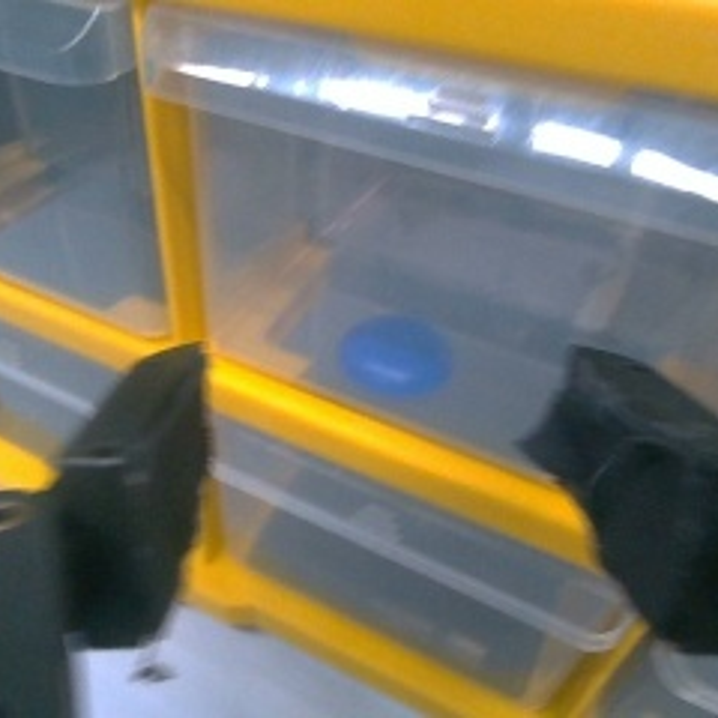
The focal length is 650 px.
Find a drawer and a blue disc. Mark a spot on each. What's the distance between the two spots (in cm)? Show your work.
Drawer: pixel (551, 611), depth ≈ 14.5 cm
Blue disc: pixel (396, 354), depth ≈ 13.6 cm
Difference in the image plane ≈ 6.8 cm
Depth difference = 14.5 - 13.6 = 0.9 cm
Total distance = √(difference in the image plane² + depth difference²) = √(6.8² + 0.9²) = 6.9 cm
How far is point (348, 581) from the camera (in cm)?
20.1
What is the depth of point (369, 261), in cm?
12.6
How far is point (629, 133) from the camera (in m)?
0.088
